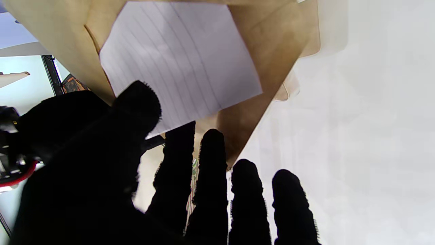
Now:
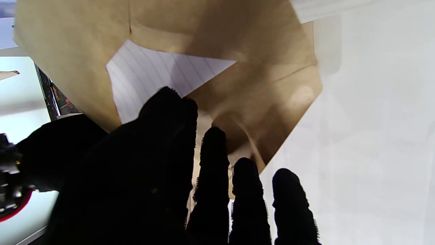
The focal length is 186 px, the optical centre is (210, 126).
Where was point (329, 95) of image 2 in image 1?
[337, 73]
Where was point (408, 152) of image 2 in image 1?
[423, 129]
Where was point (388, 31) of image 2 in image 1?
out of view
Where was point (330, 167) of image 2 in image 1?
[339, 149]
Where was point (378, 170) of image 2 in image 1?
[391, 149]
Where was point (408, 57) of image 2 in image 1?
[421, 26]
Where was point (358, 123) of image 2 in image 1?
[368, 101]
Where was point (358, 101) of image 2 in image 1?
[368, 77]
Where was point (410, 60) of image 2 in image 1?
[423, 30]
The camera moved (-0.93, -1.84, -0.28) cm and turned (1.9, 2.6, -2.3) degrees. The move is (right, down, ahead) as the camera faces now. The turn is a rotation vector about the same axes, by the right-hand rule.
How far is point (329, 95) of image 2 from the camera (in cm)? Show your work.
Same point in image 1: (337, 73)
Lens distortion: small
Without the rotation = (337, 73) rotated by (-1.9, -2.6, 2.3) degrees = (326, 86)
Shift in y = 86 − 95 = -9 px, too small to triangulate
Estimated depth ≈ 40.4 cm
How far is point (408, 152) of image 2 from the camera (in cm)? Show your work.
Same point in image 1: (423, 129)
Lens distortion: too large to triangulate
Estimated depth ≈ 35.1 cm
